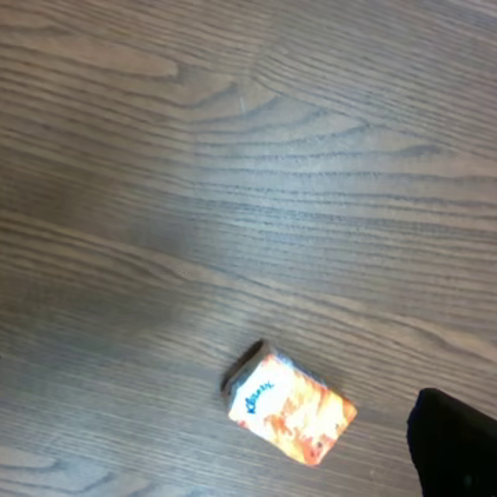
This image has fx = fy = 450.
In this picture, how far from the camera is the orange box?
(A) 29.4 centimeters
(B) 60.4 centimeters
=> A
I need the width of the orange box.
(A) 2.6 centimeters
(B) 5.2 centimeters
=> B
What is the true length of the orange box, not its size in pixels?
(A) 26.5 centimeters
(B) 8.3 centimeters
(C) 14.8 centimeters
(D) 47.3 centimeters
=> B
